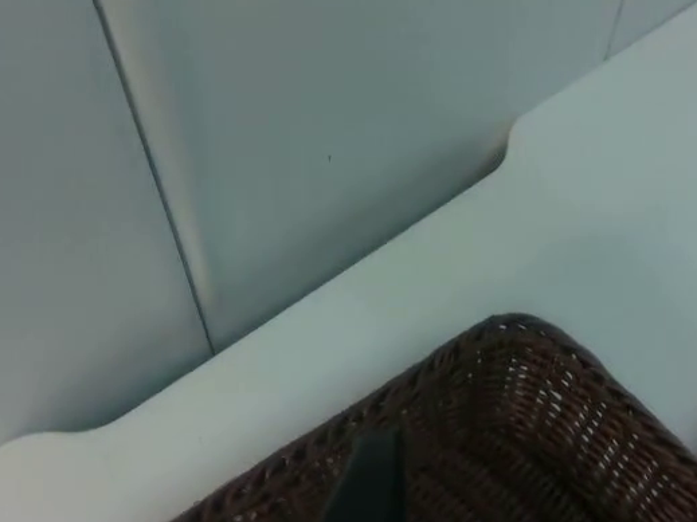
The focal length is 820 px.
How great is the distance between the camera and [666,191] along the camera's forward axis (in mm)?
598

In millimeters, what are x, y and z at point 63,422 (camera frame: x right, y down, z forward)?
(-176, 100, 518)

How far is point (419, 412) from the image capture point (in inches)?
17.49

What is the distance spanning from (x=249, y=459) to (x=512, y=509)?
0.15 m

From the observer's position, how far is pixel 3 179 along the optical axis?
0.37 metres

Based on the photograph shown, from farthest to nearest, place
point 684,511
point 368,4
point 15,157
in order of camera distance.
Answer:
point 368,4 → point 684,511 → point 15,157

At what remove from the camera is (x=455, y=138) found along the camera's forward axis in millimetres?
609

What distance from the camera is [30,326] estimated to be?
44.3 cm

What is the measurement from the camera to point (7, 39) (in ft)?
1.07

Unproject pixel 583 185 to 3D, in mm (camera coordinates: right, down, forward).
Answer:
(173, -55, 603)

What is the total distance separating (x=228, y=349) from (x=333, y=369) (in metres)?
0.07

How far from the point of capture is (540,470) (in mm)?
460

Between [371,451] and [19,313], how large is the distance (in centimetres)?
36.9

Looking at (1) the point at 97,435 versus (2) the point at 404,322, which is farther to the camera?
(2) the point at 404,322

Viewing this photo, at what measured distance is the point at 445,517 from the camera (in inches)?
17.58

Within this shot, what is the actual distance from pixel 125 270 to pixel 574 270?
29.4cm

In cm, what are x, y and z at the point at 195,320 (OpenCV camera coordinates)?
(-10.0, 3.9, 54.0)

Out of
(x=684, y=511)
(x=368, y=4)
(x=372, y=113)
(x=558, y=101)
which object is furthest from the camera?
(x=558, y=101)

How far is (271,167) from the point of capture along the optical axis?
48.7 cm

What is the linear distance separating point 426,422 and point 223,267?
164mm

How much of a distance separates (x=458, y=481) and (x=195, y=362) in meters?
0.21

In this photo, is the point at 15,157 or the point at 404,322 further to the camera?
the point at 404,322

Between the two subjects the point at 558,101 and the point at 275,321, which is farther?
the point at 558,101
